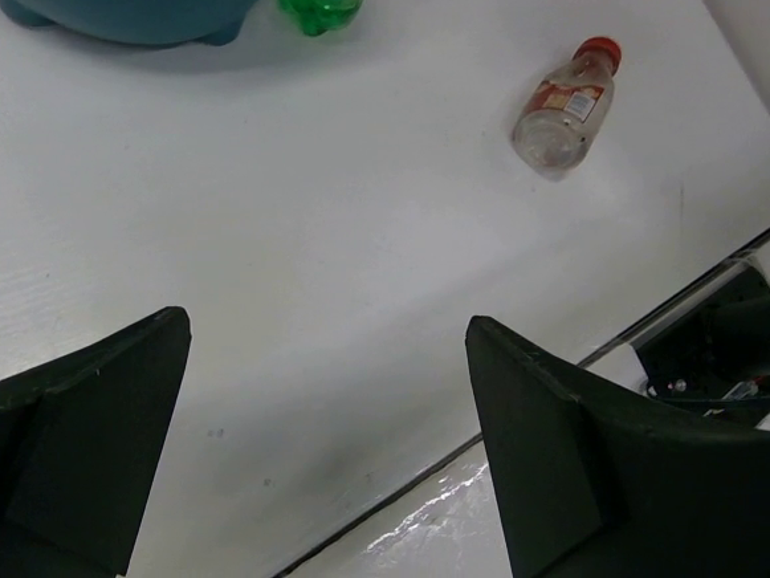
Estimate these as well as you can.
Would the labelled bottle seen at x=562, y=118 be too wide for fingers opened to 100 millimetres? No.
left or right: which way should the labelled bottle move to be centred horizontally in the shot? Left.
